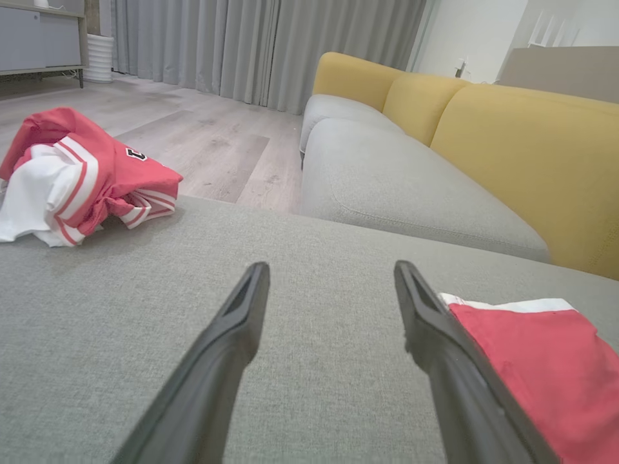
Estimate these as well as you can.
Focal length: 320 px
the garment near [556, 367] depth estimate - 22 cm
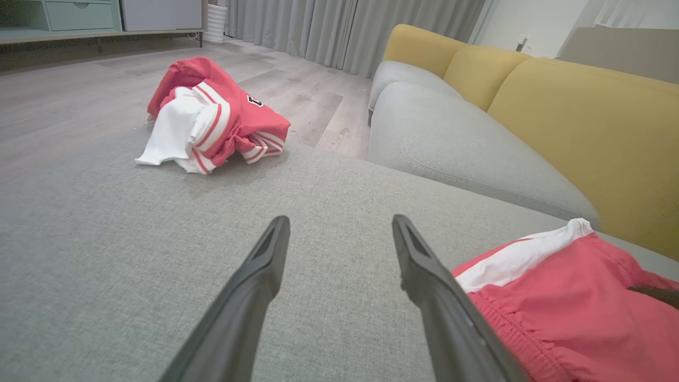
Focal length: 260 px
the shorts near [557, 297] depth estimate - 20 cm
